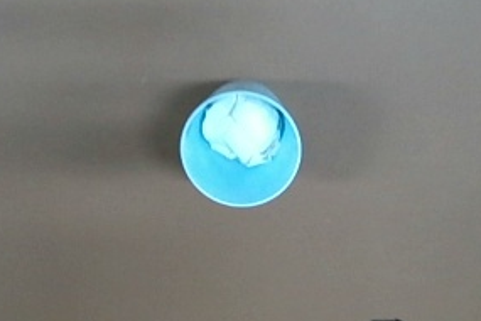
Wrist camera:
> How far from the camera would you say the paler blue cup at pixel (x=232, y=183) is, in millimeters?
445 millimeters.
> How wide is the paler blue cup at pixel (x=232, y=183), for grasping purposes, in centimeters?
8.6 centimeters.
